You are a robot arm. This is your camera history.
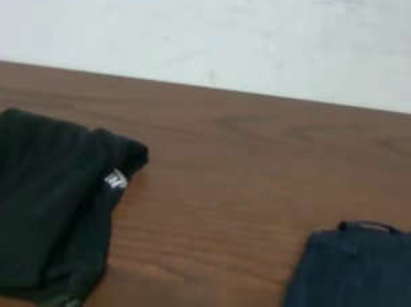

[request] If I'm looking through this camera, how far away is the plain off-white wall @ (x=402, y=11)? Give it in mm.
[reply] 510 millimetres
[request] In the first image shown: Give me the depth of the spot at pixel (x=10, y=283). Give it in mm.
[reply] 300 millimetres
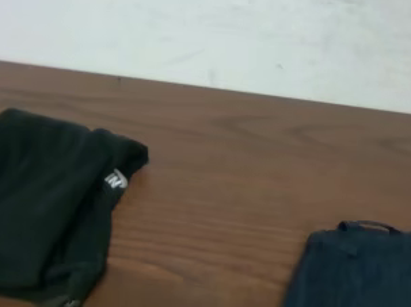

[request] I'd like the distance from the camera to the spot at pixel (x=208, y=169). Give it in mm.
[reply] 439 millimetres
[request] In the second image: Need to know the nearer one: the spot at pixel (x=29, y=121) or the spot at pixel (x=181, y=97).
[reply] The spot at pixel (x=29, y=121)
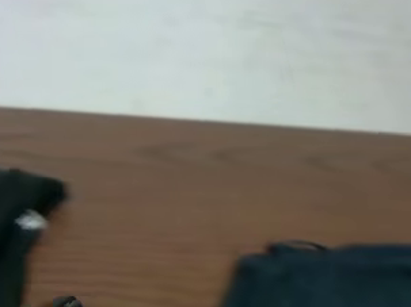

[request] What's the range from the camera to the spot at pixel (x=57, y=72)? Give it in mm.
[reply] 583 millimetres
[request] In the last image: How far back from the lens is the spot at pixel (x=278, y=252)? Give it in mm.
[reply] 367 millimetres
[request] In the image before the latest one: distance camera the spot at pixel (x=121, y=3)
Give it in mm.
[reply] 563 millimetres
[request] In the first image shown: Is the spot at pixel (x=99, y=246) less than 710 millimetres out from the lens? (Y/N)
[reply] Y
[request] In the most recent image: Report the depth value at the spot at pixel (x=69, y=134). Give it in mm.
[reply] 550 millimetres
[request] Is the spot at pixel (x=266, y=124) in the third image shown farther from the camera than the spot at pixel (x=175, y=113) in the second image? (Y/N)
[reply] Y
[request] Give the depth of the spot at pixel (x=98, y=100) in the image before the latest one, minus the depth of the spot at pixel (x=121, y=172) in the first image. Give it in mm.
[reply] 147 millimetres
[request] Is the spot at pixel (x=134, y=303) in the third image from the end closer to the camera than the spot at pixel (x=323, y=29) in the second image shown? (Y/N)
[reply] Y
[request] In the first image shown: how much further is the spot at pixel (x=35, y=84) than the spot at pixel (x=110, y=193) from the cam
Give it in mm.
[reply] 196 millimetres
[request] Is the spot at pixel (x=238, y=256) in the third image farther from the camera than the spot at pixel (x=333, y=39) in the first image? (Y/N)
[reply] N
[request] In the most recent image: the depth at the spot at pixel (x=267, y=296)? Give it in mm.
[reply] 321 millimetres
